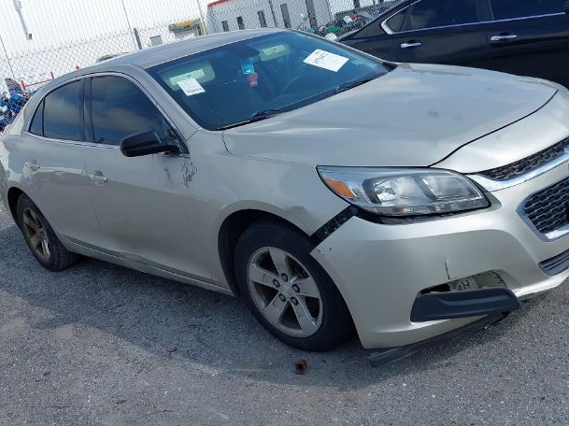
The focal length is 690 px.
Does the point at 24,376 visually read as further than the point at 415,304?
Yes

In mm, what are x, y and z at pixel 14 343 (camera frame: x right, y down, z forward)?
(-1841, 888, 4678)

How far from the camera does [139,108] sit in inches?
165

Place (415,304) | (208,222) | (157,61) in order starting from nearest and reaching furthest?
(415,304), (208,222), (157,61)

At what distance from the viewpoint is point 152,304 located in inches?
189

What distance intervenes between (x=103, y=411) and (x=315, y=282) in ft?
4.37

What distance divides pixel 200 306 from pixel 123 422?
1.24 metres

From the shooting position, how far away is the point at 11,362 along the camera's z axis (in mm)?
4392

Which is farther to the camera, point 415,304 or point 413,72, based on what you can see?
point 413,72

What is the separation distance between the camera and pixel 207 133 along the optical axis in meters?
3.74

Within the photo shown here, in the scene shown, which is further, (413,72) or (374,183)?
(413,72)

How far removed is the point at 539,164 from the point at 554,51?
4.39 m

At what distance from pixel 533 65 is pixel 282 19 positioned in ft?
84.8

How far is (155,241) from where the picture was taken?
13.8 feet

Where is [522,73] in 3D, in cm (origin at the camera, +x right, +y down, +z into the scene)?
(251, -148, 727)

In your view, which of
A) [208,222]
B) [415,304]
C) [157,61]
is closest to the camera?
[415,304]

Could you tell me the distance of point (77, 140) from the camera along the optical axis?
476cm

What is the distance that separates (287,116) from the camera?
3754 mm

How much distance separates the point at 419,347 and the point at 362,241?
59 cm

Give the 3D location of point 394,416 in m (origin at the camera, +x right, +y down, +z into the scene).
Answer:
(0.48, 0.88, 3.02)

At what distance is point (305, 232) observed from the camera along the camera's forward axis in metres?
3.17

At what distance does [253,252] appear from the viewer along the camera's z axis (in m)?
3.53

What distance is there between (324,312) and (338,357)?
35 centimetres
